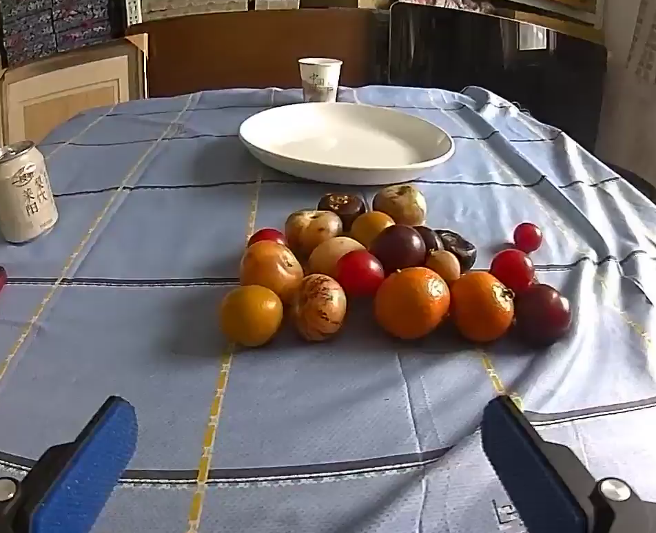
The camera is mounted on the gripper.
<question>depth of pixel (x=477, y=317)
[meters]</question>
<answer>Looks like 0.247 m.</answer>
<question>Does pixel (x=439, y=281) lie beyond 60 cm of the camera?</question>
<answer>No.</answer>
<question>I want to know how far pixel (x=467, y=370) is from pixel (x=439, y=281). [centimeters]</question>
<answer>approx 5.6 cm</answer>
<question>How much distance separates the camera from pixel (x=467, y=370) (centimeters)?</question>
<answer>Somewhere near 23.9 cm.</answer>
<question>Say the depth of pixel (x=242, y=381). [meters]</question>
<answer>That's 0.228 m.</answer>
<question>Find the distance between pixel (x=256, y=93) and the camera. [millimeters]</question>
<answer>Looks like 757 mm.</answer>
